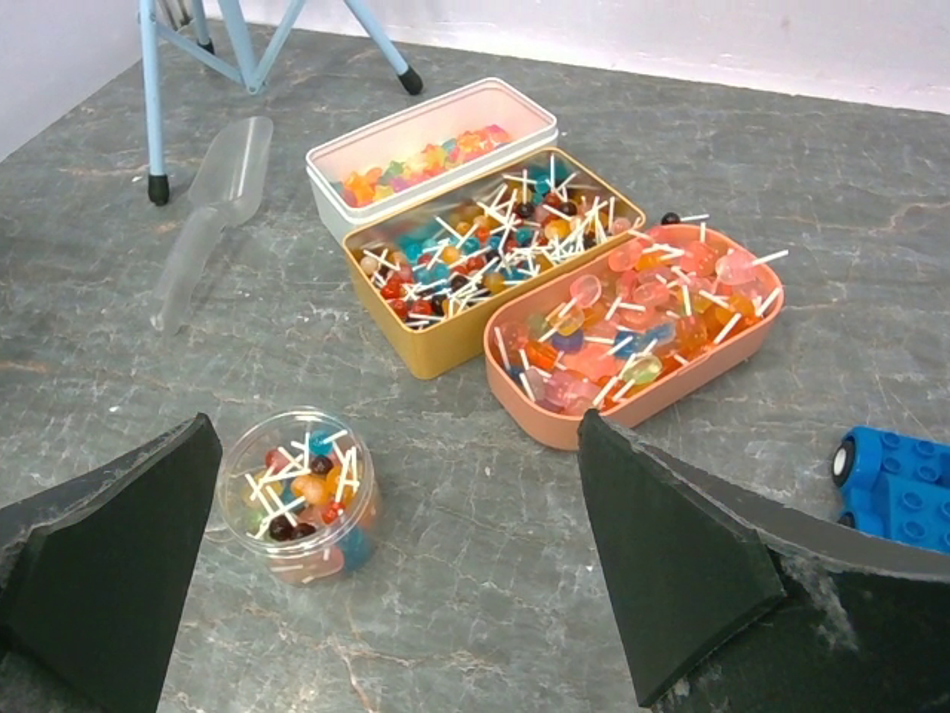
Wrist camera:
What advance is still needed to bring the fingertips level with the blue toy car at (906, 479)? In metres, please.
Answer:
0.081
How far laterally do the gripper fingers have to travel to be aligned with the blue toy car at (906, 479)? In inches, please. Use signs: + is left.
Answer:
-10.5
